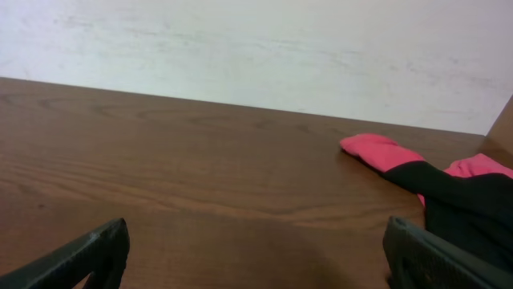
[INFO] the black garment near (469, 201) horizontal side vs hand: Right
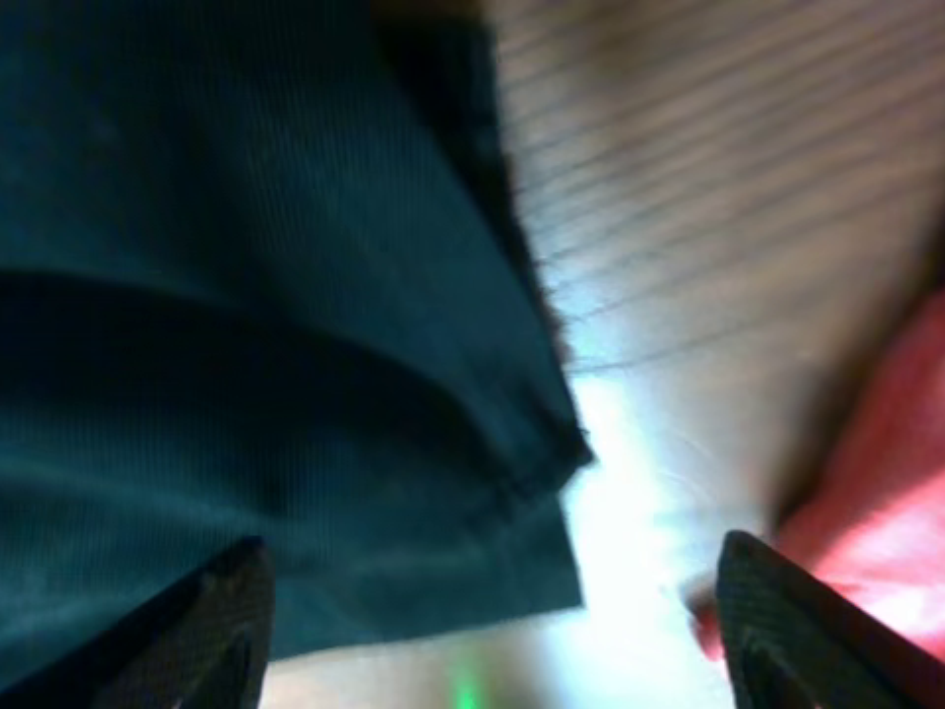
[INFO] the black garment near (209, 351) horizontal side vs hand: Left
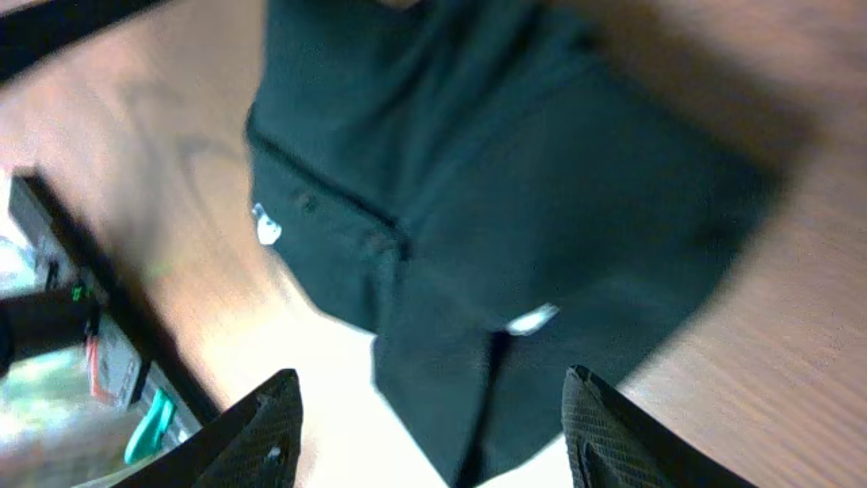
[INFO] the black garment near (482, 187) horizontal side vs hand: Right
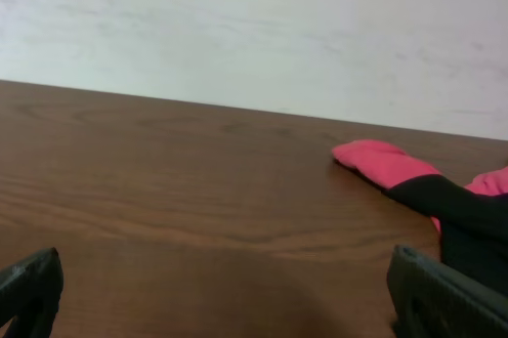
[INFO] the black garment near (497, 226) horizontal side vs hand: Right
